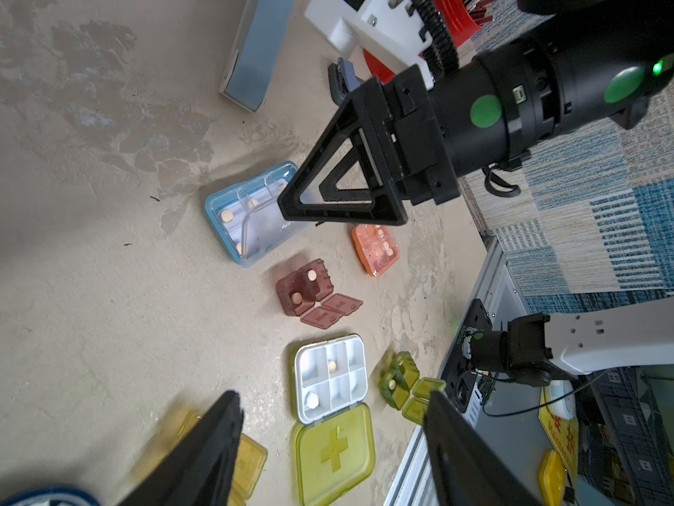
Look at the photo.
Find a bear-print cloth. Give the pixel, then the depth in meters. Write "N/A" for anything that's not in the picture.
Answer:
N/A
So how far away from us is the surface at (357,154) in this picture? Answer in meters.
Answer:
About 0.153 metres.
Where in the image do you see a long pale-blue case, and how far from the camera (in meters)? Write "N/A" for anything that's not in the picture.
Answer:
(252,57), 0.256 metres
